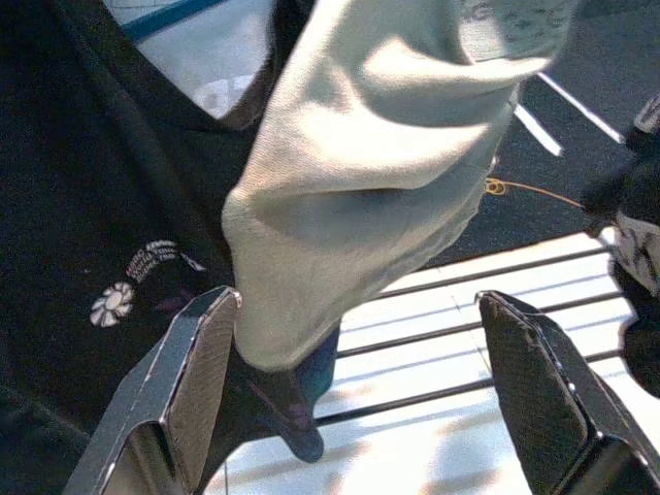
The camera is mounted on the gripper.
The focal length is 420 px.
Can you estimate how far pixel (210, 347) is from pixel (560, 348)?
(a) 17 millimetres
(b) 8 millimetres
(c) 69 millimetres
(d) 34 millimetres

c

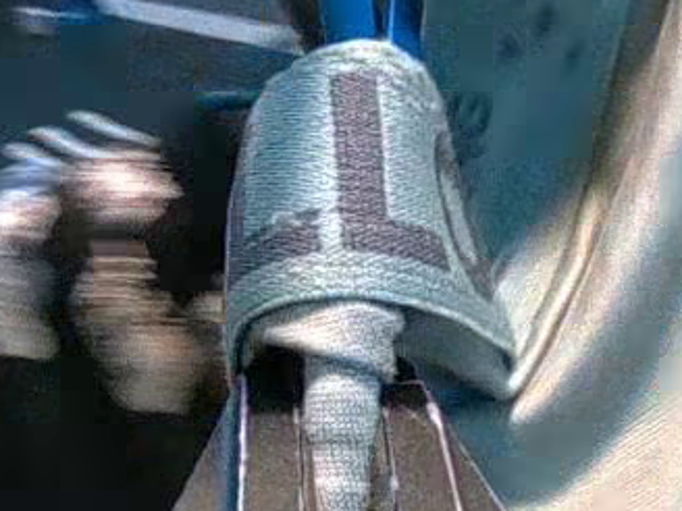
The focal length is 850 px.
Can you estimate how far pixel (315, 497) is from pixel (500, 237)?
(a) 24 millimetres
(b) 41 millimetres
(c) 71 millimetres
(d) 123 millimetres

c

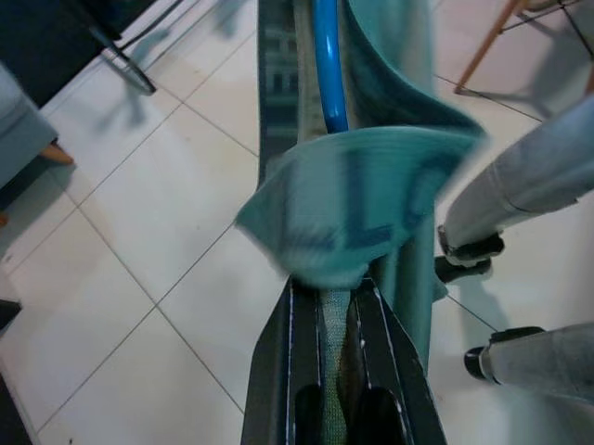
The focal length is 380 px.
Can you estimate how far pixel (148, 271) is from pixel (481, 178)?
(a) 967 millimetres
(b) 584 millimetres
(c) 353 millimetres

a

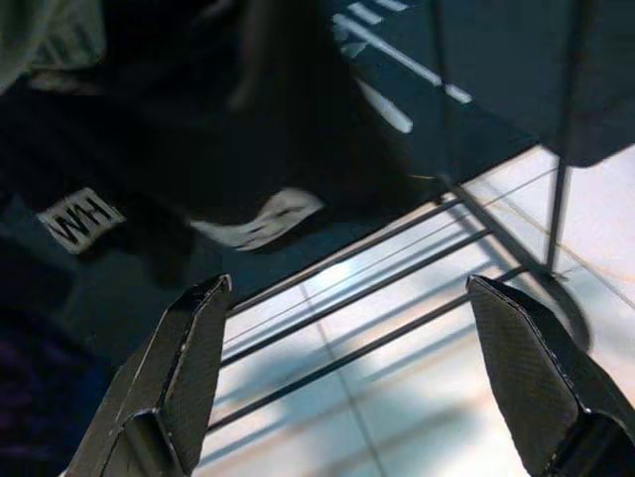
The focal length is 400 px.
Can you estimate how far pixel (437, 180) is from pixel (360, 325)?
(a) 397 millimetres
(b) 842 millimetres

a

